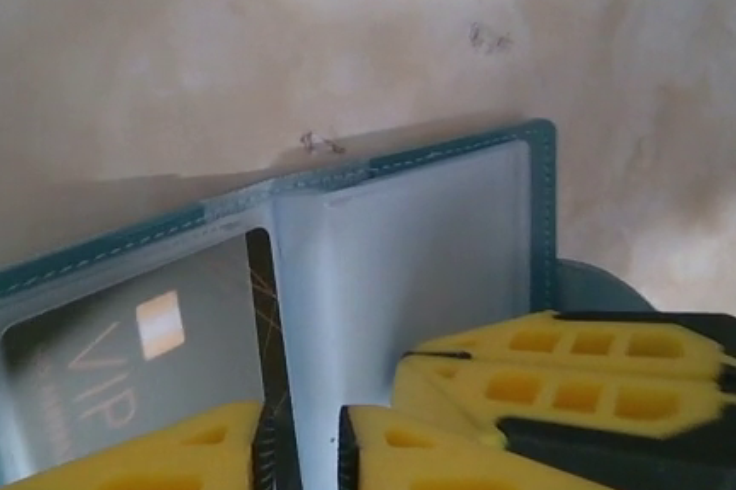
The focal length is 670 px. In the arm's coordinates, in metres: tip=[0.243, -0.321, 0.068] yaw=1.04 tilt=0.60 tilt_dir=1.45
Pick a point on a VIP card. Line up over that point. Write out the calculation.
VIP card: pixel (135, 341)
Spot straight below the gripper: (192, 326)
Offset right in the picture ≈ -0.012 m
Offset up in the picture ≈ 0.000 m
Picture right, in the arm's axes = (cos(yaw), sin(yaw)) = (cos(1.04), sin(1.04)) = (0.506, 0.862)
Picture up, in the arm's axes = (-sin(yaw), cos(yaw)) = (-0.862, 0.506)
Move = offset right × picture right + offset up × picture up = -0.012 × (0.506, 0.862) + 0.000 × (-0.862, 0.506) = (-0.006, -0.010) m
Target = tip + move = (0.243, -0.321) + (-0.006, -0.010) = (0.237, -0.331) m
Distance to move = √((-0.006)² + (-0.010)²) = 0.012 m
Lined up before moving (within 0.02 m)? 0.012 < 0.02, so yes
